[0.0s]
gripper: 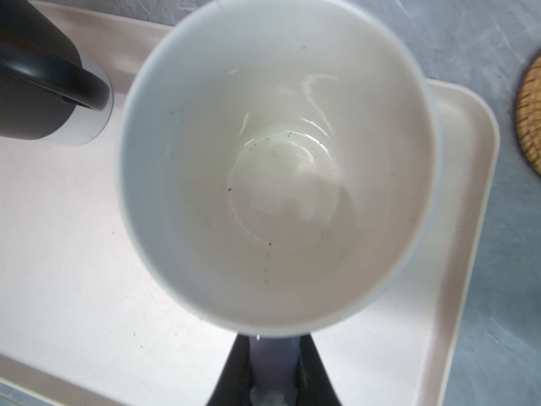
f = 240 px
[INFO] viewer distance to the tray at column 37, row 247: 7.6 inches
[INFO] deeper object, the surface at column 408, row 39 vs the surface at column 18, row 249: the surface at column 18, row 249
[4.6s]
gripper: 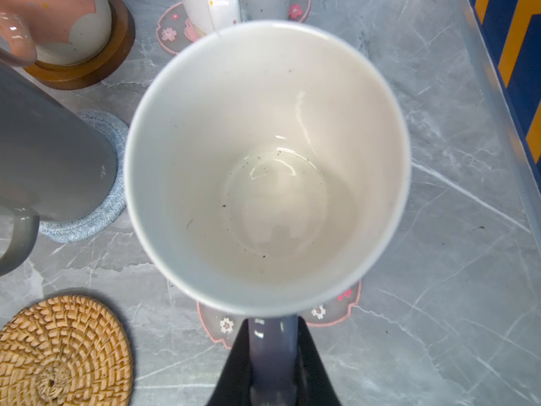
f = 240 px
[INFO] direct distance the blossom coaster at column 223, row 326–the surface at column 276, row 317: 4.7 inches
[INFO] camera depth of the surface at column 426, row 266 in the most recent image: 6.8 inches
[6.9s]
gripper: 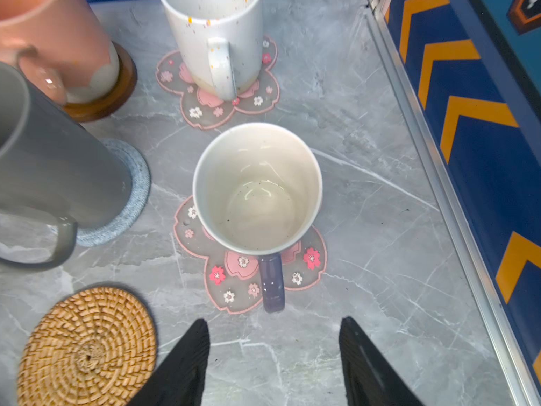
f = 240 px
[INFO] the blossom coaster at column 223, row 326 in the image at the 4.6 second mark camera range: 6.6 inches
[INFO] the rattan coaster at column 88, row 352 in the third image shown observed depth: 8.0 inches
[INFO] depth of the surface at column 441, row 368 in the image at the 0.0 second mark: 5.9 inches
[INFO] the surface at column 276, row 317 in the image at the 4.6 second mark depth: 2.6 inches
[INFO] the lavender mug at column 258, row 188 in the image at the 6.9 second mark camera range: 9.7 inches
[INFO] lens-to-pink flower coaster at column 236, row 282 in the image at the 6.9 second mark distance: 8.8 inches
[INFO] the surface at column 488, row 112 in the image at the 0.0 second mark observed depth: 5.7 inches
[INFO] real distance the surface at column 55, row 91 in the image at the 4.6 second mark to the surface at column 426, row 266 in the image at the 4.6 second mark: 13.9 inches
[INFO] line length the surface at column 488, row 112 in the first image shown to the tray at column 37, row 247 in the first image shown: 13.3 inches
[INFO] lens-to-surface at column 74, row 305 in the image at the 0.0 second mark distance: 7.4 inches
